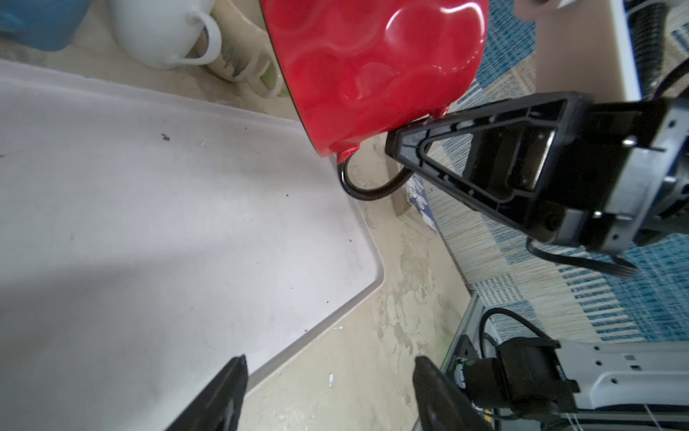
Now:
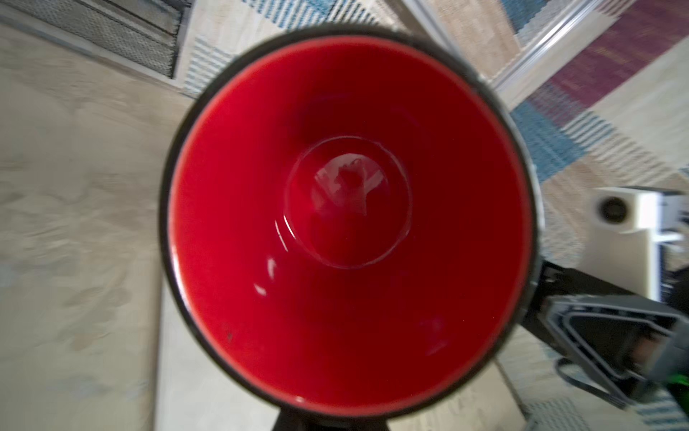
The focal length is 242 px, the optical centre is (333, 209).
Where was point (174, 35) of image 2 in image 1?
out of view
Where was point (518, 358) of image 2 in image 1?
[469, 247]
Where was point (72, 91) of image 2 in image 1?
out of view
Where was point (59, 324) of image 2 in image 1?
out of view
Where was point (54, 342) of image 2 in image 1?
out of view
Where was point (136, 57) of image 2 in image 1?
out of view
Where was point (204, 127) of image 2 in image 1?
moved
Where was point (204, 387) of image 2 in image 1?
[59, 364]
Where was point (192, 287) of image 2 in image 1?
moved
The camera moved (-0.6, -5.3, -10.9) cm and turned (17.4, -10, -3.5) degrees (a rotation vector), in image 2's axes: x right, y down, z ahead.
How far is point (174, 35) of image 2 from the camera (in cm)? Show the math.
Match in image 1: out of view, so can't triangulate
Depth by eye ≈ 42.7 cm
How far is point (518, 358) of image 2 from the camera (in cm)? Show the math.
Match in image 1: (469, 247)
Lens distortion: small, but non-square pixels can throw off triangulation
Depth by eye ≈ 63.9 cm
